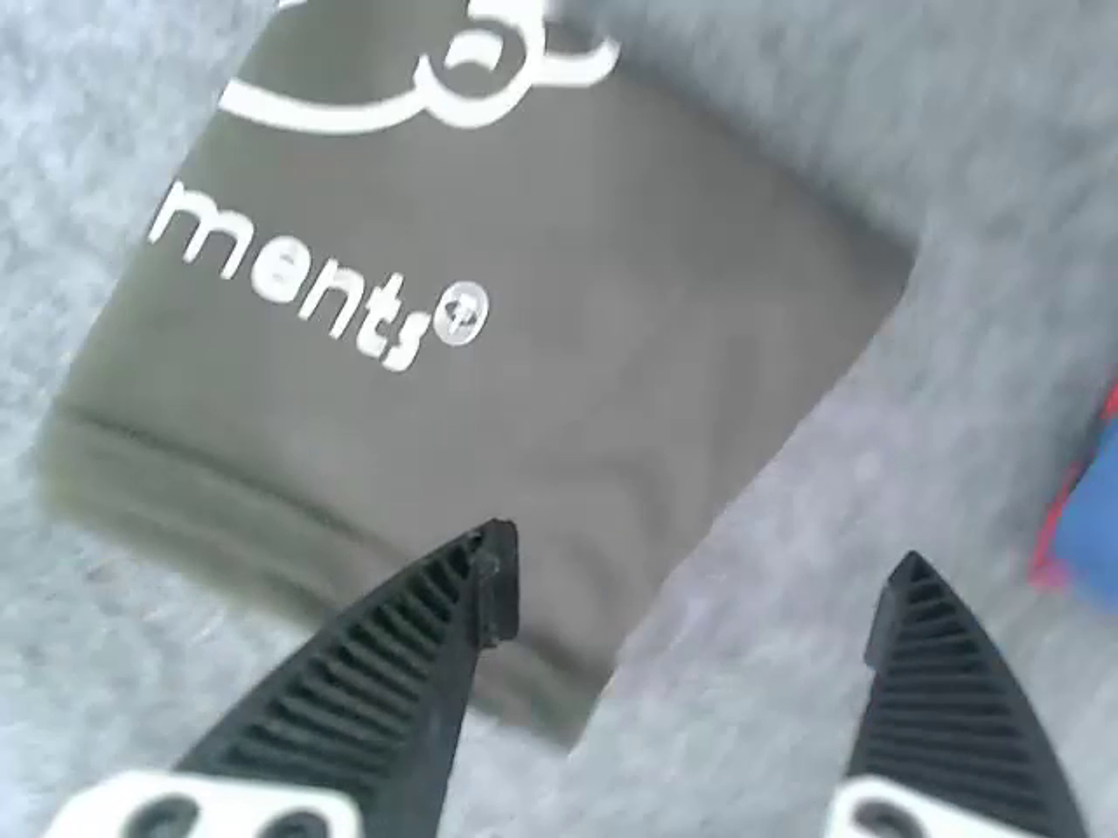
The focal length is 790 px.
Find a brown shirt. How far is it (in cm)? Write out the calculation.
Pixel: (489, 348)
Opposite edges: (173, 180), (729, 499)
Size in the image = √((729 - 173)² + (499 - 180)²) = 641 px
Real size ≈ 16.9 cm
Depth = focal length × real size / size in the image = 790 × 16.9 / 641 = 20.8 cm
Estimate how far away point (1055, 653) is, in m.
0.24
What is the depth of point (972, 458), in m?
0.22
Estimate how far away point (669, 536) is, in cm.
22.7
